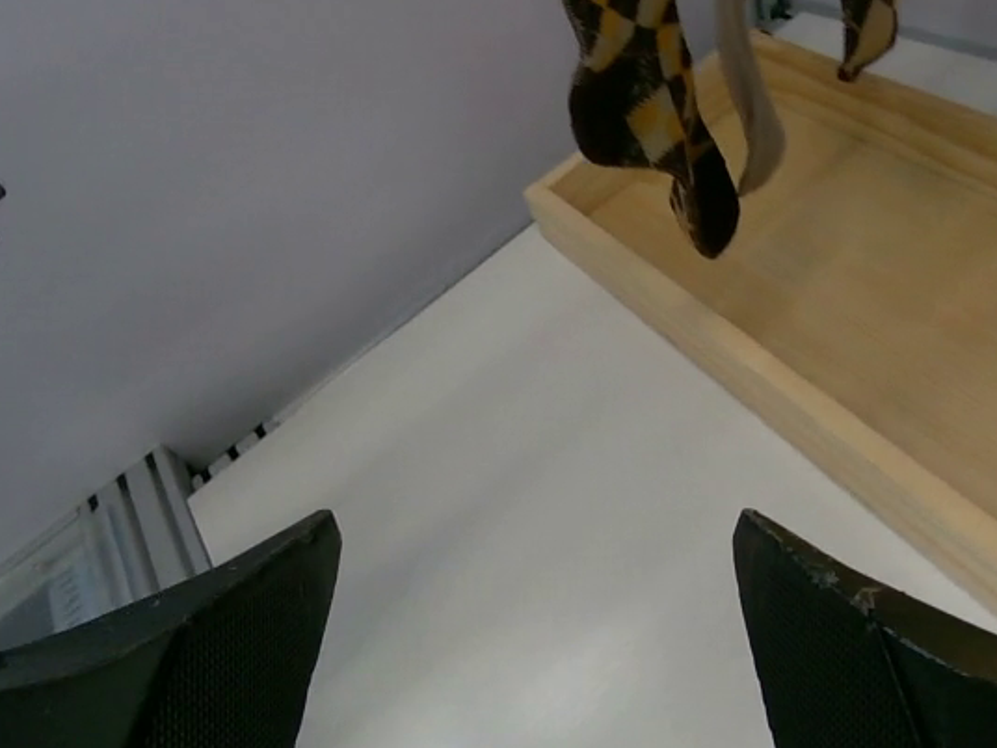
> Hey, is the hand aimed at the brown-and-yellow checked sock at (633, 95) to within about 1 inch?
No.
